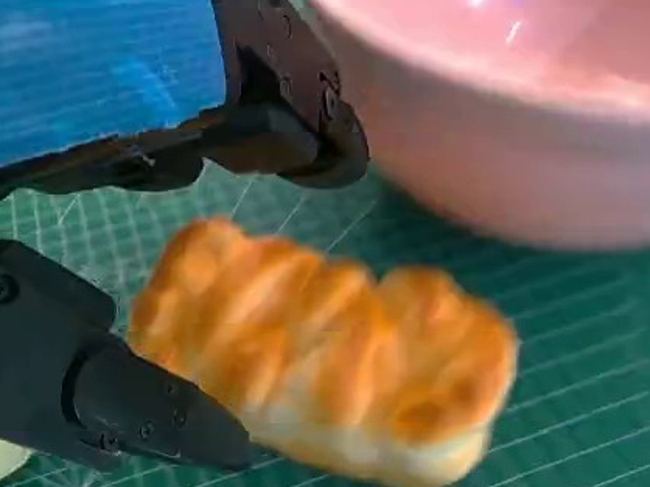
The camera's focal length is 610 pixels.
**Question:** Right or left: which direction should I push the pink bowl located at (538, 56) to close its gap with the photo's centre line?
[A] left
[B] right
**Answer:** A

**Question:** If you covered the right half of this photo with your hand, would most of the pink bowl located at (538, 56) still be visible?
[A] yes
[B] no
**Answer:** B

